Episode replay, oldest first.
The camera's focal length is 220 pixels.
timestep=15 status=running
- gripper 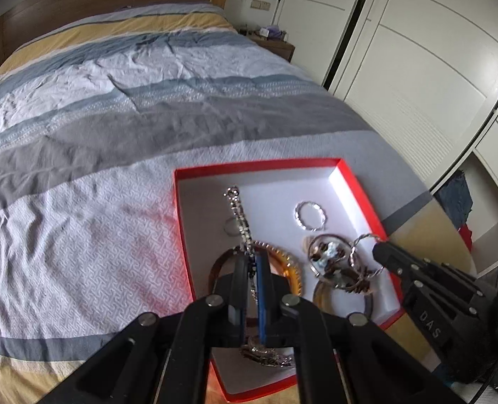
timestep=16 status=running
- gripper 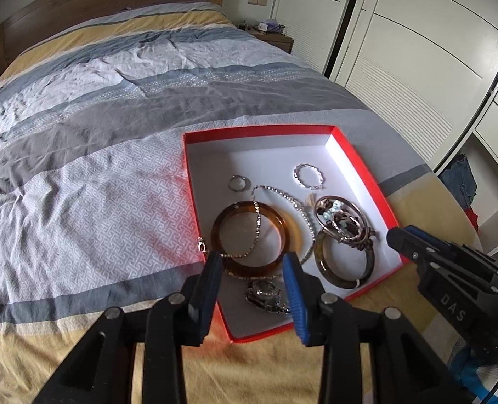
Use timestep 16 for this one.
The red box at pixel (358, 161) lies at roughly 0.25m from the camera.
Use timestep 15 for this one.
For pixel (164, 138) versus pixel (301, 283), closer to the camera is pixel (301, 283).
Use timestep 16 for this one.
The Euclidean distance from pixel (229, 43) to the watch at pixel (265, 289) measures 0.80m.
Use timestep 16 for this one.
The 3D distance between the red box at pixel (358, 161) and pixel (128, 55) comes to 0.71m.
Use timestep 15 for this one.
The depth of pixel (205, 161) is 0.26m.
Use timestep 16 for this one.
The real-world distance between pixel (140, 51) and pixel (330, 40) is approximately 1.17m.
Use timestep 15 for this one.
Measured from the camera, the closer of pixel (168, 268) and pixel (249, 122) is pixel (168, 268).
